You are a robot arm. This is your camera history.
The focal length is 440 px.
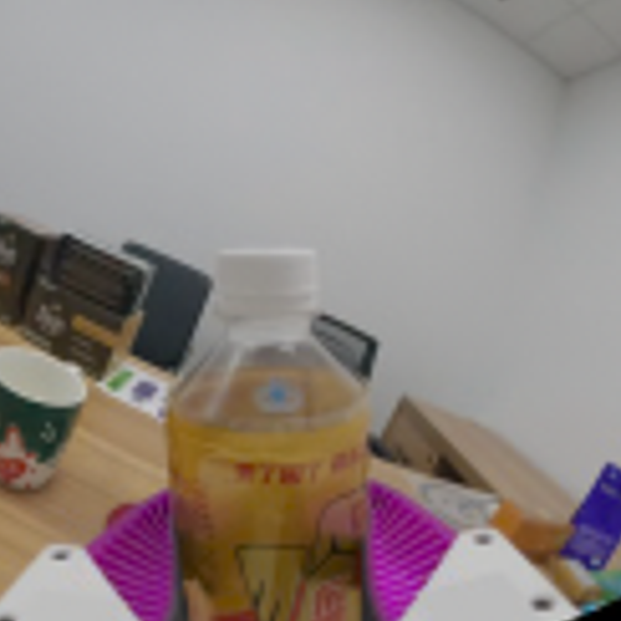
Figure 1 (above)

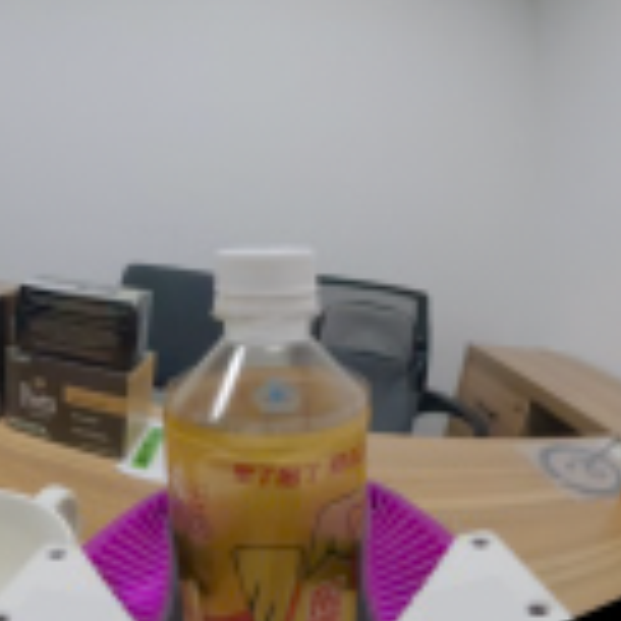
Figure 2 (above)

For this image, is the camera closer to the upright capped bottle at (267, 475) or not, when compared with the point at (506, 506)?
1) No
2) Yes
2
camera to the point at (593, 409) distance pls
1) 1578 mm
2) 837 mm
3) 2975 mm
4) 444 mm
2
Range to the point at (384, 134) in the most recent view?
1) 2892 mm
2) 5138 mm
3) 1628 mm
3
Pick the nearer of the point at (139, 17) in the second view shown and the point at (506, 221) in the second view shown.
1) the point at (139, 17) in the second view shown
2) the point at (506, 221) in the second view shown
1
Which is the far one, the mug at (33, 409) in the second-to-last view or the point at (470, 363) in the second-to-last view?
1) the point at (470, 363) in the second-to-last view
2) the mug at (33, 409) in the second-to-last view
1
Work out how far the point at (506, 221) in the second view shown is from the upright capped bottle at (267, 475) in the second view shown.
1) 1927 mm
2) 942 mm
1
